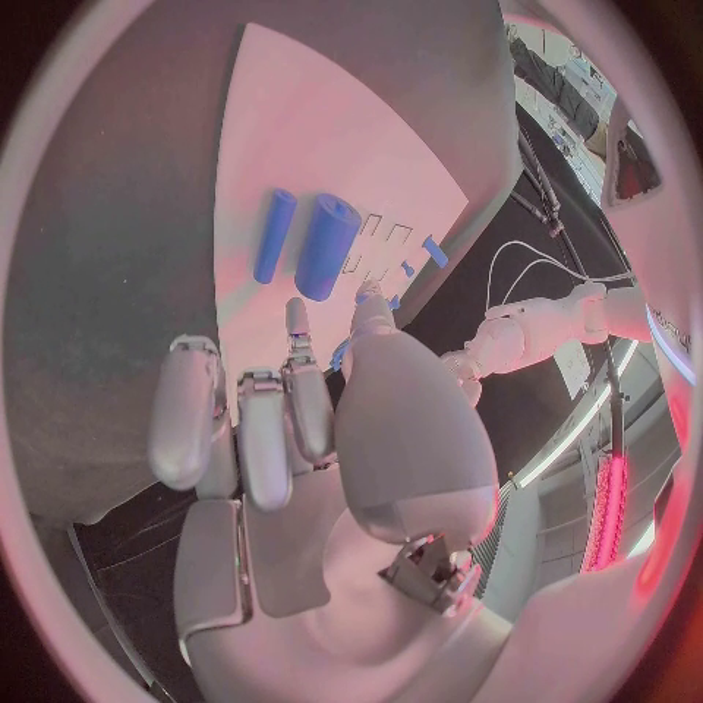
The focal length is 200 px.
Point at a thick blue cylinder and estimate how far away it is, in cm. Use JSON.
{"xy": [284, 204], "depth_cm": 9.1}
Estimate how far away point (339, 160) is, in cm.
10.2
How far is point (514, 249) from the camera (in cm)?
52.6
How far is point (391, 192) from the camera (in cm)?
15.3
